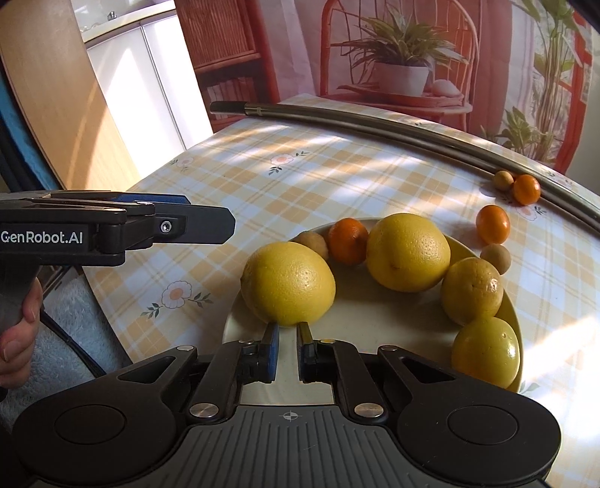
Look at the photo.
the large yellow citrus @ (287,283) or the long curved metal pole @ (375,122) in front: large yellow citrus
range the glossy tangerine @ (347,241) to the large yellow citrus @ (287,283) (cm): 6
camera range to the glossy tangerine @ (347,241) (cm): 19
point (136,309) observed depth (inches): 9
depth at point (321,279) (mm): 157
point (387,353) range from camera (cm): 8
